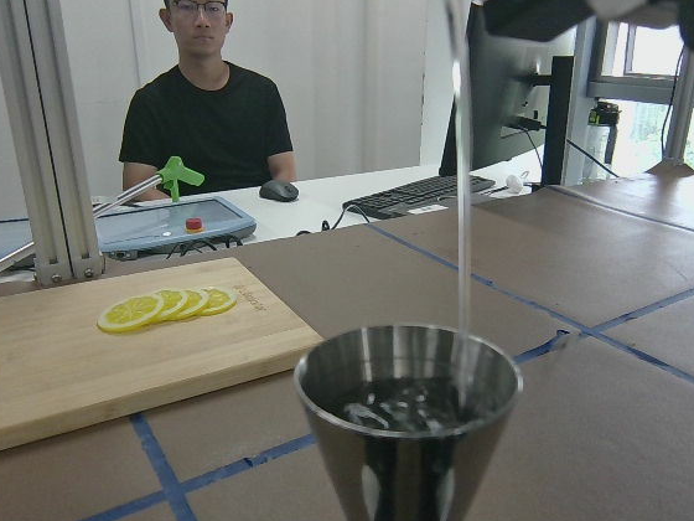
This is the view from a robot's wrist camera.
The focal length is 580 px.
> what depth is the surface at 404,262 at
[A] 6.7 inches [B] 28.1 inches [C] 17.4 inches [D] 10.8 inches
[B]
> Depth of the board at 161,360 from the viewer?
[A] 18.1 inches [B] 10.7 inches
[A]
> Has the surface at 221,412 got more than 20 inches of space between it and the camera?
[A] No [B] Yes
[A]
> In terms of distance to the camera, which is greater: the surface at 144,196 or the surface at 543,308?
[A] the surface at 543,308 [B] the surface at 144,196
[B]
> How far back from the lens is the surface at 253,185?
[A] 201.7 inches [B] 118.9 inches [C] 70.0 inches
[C]
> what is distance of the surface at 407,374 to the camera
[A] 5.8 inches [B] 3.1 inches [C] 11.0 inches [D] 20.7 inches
[A]
